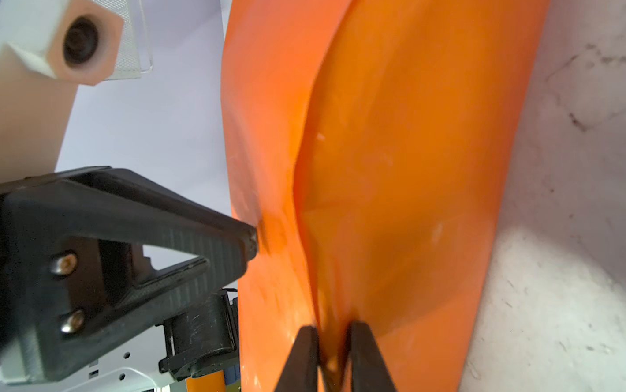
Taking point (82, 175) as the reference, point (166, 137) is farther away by four hundred forty-nine millimetres.
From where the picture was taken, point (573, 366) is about ninety-nine millimetres away.
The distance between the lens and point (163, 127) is five hundred eighty millimetres.
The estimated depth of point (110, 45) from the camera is one hundred thirty-three millimetres.
